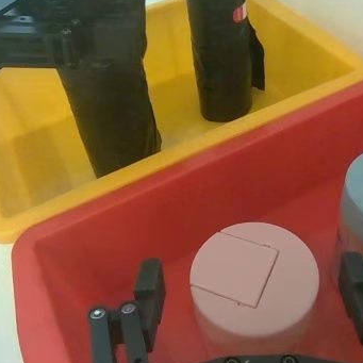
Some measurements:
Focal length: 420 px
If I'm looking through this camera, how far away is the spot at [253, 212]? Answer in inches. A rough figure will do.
10 inches
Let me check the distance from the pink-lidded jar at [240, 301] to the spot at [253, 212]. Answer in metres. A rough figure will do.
0.11 metres
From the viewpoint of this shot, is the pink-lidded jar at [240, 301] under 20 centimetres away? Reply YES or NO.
YES
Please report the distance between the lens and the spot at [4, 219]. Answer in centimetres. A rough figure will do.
21 centimetres
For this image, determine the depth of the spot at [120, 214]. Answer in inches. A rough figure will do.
8 inches
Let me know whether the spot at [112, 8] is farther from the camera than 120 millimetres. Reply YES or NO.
YES
